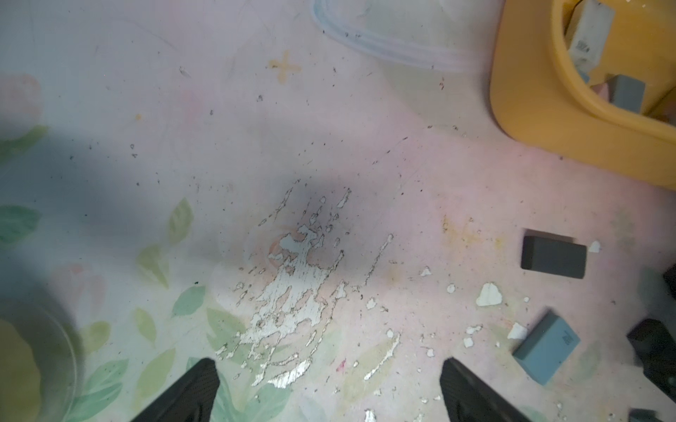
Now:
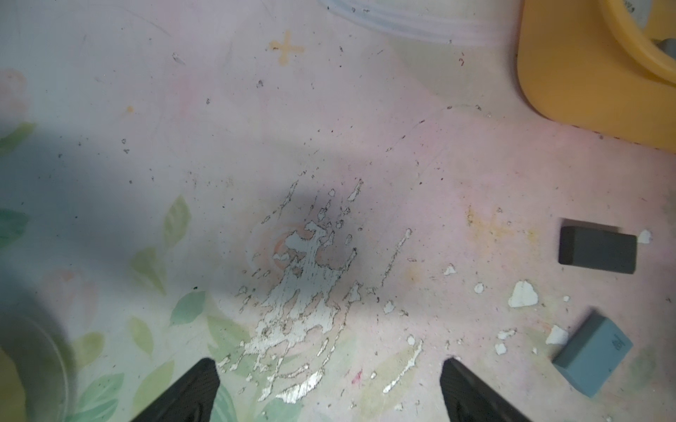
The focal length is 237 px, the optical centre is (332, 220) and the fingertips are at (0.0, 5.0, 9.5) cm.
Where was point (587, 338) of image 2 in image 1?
[541, 333]
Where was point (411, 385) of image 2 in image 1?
[389, 373]
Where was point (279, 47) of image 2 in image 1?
[278, 66]
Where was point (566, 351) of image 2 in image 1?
[525, 345]
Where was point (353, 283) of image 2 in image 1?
[340, 282]
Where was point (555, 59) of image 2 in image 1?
[518, 92]
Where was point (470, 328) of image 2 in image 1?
[442, 324]
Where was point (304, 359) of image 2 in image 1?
[294, 349]
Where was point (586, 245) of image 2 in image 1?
[544, 253]
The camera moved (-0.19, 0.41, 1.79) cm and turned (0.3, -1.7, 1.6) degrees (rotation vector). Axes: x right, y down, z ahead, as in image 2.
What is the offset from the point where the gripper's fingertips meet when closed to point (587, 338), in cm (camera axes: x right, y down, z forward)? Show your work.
Same point in image 1: (541, 333)
Lens distortion: small
Without the rotation = (541, 333) rotated by (-0.3, 1.7, -1.6) degrees = (558, 332)
Disparity in x = 558 - 587 = -29 px
Pixels from centre = 558 - 332 = 226 px
Depth = (focal length × move right - pixels from centre × move ahead) / disparity = (237 × (-0.19) - 226 × 1.79) / (-29) = (-45.03 - 404.54) / (-29) = -449.57 / (-29) = 15.5 cm
Right of the camera ≈ 16.8 cm
Down from the camera ≈ 7.2 cm
Offset = (right, down, depth) - fingertips = (16.8, 7.2, 15.5) - (0.0, 5.0, 9.5) = (16.8, 2.2, 6.0) cm
Is that point where the fingertips would close? no
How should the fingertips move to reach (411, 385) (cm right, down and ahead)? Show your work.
Same point in image 1: (389, 373)
Lens distortion: small
Without the rotation = (389, 373) rotated by (-0.3, 1.7, -1.6) degrees = (401, 374)
Disparity in y = 374 - 385 = -11 px
Pixels from centre = 374 - 220 = 154 px
Depth = (focal length × move down - pixels from centre × move ahead) / disparity = (237 × 0.41 - 154 × 1.79) / (-11) = (97.17 - 275.66) / (-11) = -178.49 / (-11) = 16.2 cm
Right of the camera ≈ 5.5 cm
Down from the camera ≈ 10.5 cm
Offset = (right, down, depth) - fingertips = (5.5, 10.5, 16.2) - (0.0, 5.0, 9.5) = (5.5, 5.5, 6.7) cm
Is that point where the fingertips would close? no
